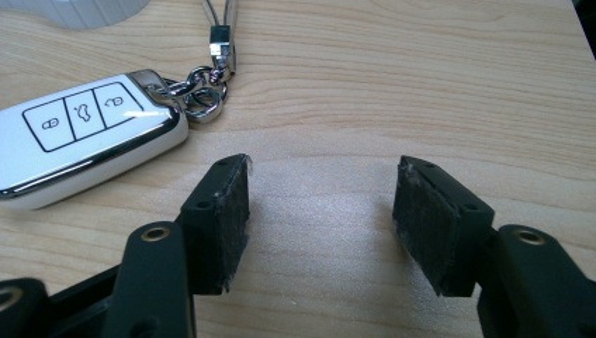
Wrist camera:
What's the 3D distance the surface at [376, 195] to the fob seen at [86, 134] in centimetres? Roughly is fine. Return JSON.
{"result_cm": 10}

How far back from the lens is the short strap seen at [219, 31] in centimetres? Roughly is fine. Return JSON.
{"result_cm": 13}

Estimate the distance between the camera and the fob seen at [86, 134]. Use centimetres. Roughly is fine. Return JSON.
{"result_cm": 10}

Would you say the surface at [304, 47] is behind the surface at [208, 233], depth-wise, from the camera's view? Return JSON.
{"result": true}

Guess how far the surface at [377, 164] is from the lens. Use centimetres. Roughly is fine. Return JSON.
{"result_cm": 12}

Which sits in front relative to the camera, the surface at [443, 106] or the surface at [376, 195]? Return JSON.
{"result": "surface at [376, 195]"}

